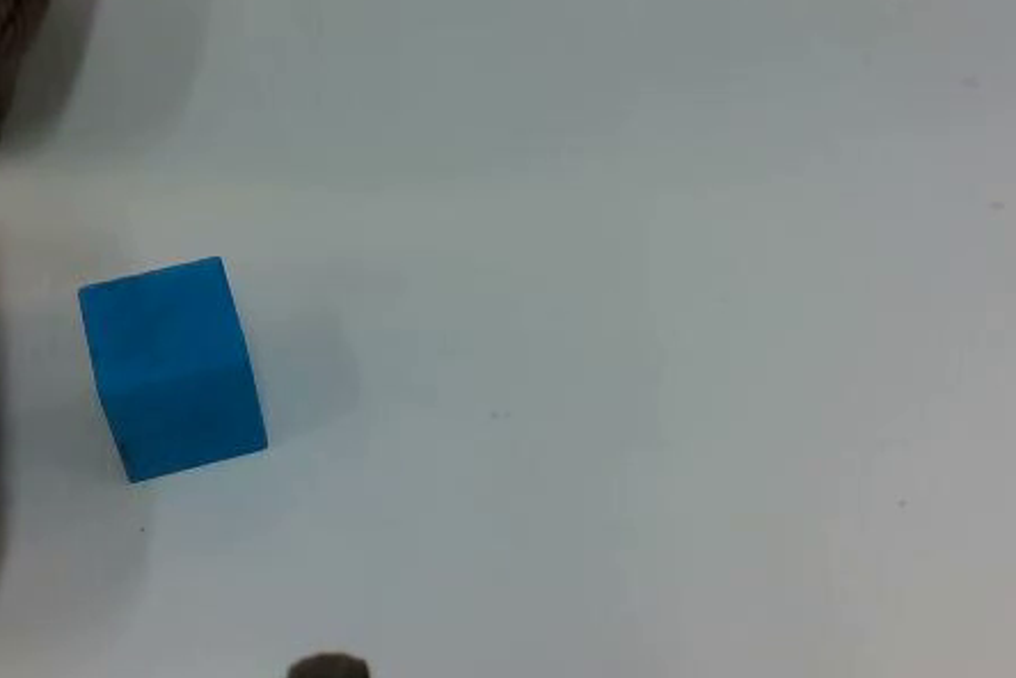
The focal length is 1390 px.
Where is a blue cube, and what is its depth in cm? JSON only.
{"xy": [165, 335], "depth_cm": 45.0}
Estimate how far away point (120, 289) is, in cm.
46.4
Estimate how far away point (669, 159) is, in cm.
56.9
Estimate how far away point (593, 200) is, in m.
0.555
